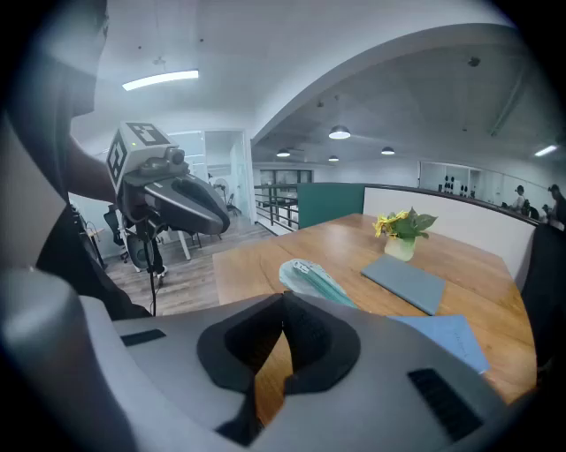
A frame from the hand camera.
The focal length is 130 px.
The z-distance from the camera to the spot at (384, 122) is 276 cm.
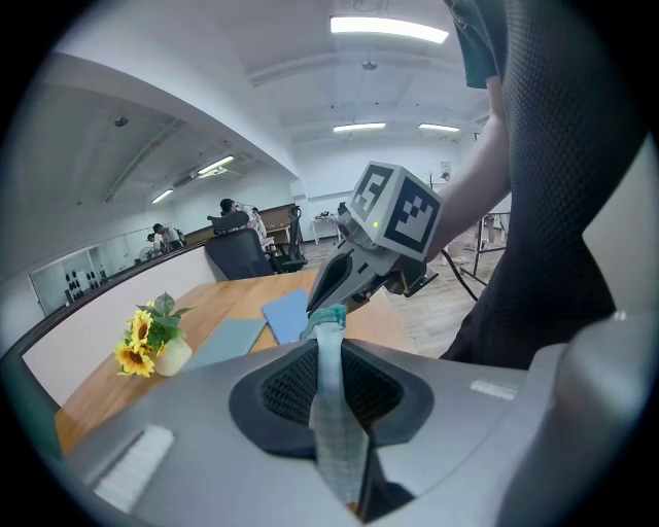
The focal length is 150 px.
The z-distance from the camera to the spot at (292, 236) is 179 cm.
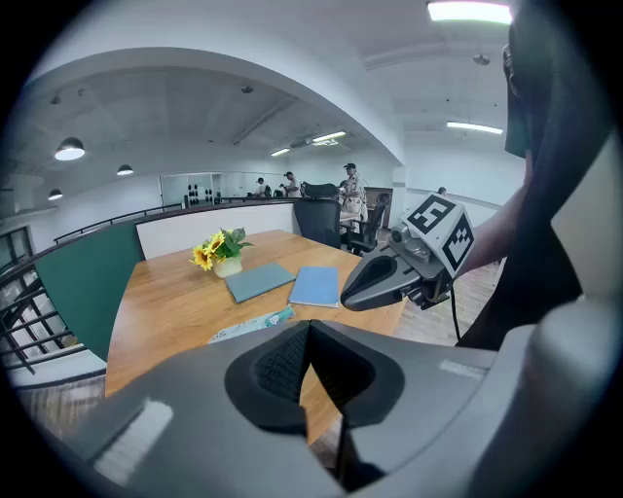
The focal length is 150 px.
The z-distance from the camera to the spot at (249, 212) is 95 cm.
